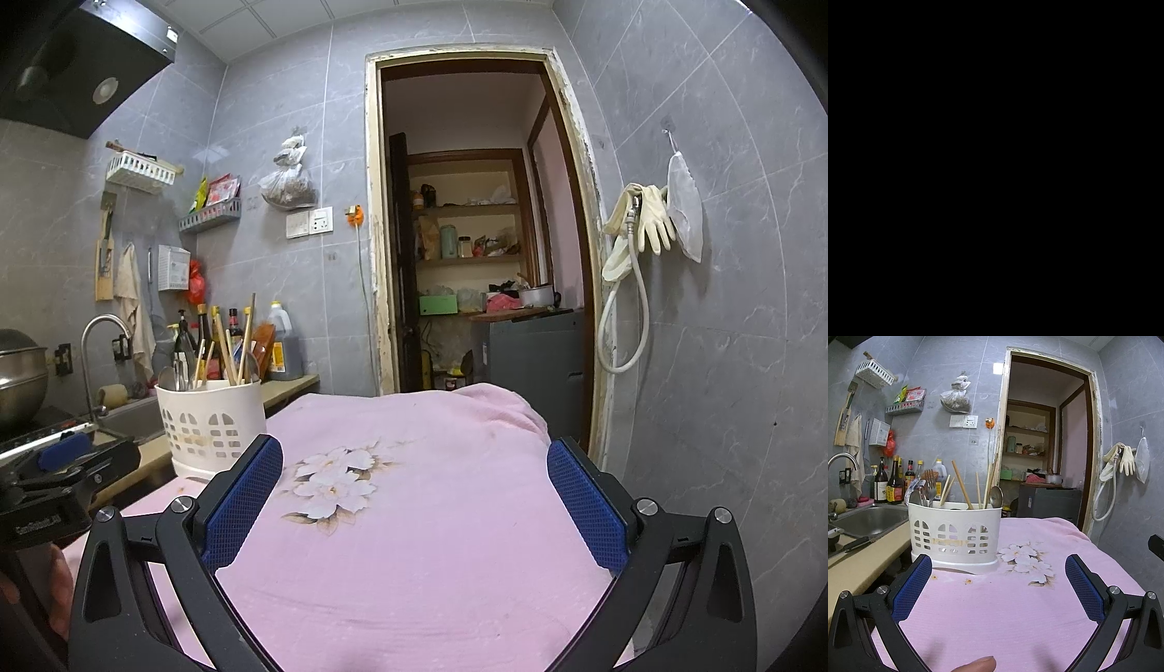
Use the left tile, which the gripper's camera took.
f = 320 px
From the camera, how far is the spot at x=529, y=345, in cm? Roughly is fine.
128 cm

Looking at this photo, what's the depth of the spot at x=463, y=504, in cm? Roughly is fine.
29 cm

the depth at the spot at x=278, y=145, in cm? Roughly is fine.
96 cm

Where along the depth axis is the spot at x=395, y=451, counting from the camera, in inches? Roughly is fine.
17 in

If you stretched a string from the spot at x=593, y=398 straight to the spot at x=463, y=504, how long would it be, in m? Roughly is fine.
0.90 m

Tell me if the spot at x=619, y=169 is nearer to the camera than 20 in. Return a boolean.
false

